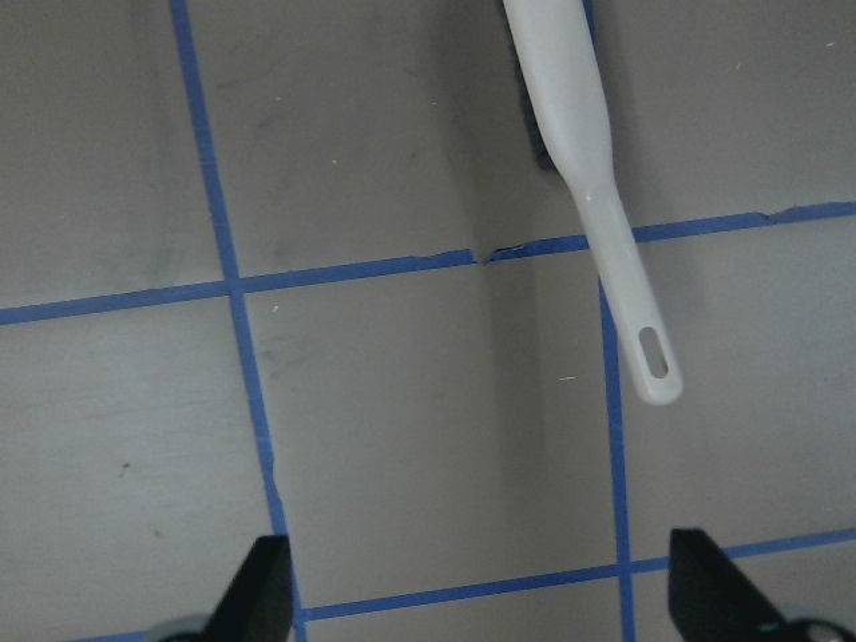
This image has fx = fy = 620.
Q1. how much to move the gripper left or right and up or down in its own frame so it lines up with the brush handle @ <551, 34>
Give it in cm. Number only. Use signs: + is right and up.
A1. 5.0, 19.2

